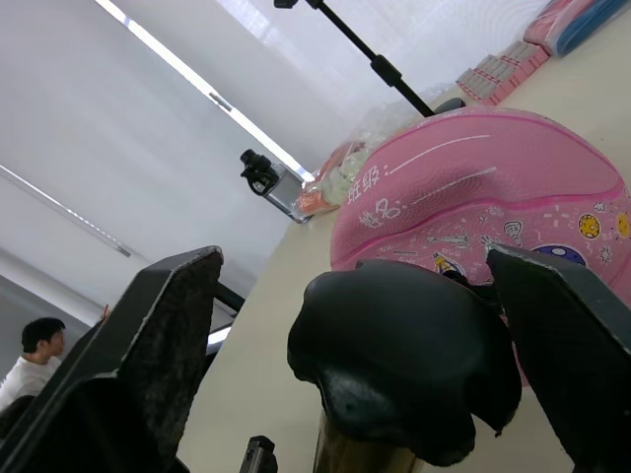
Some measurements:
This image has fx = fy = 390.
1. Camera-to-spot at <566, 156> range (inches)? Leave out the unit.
7.2
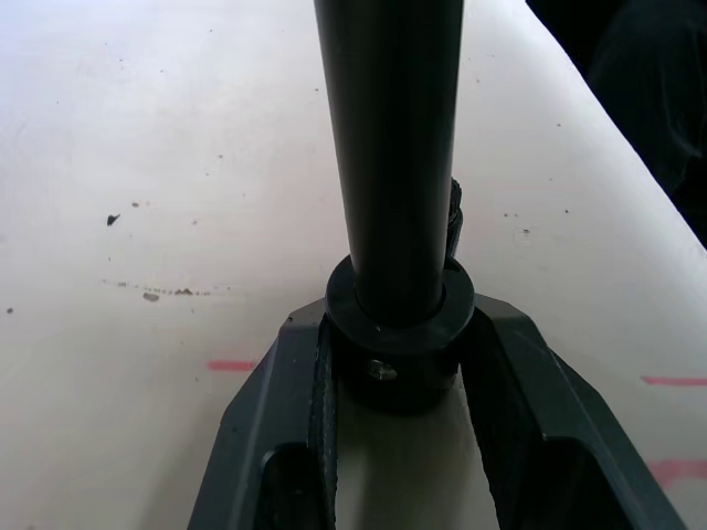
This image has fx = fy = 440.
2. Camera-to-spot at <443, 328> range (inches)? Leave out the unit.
3.0
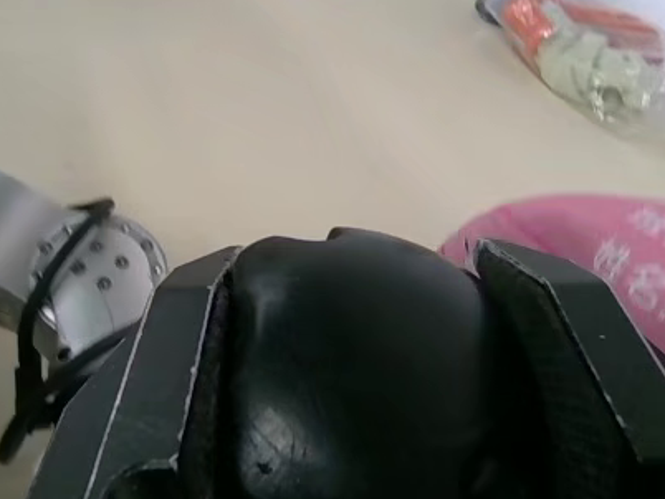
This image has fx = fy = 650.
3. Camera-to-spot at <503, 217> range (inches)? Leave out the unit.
10.9
